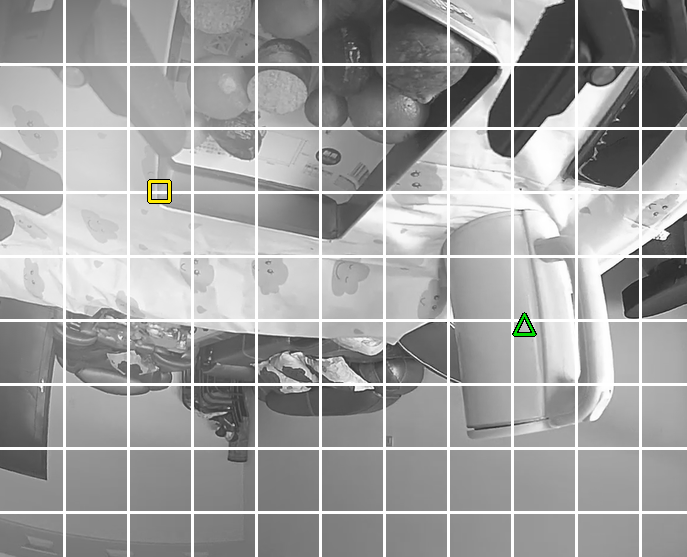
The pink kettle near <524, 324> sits 300 mm from the camera.
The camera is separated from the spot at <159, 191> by 234 mm.
